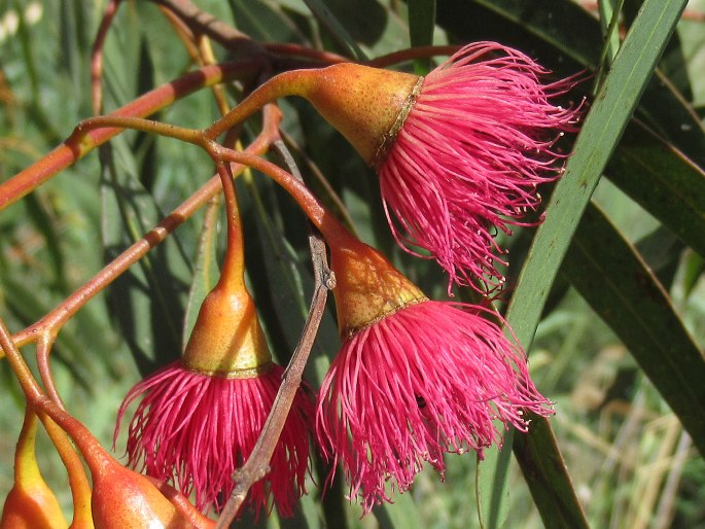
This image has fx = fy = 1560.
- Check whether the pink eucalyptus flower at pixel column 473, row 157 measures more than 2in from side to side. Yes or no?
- No.
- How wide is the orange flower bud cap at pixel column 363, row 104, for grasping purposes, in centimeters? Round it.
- About 1cm.
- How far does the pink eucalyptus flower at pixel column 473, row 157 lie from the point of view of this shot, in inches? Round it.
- About 8in.
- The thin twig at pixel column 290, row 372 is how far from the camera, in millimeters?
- About 189mm.
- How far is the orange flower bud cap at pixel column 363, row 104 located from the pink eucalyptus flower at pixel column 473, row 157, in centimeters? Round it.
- About 2cm.
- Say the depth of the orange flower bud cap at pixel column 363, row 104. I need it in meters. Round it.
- About 0.21m.
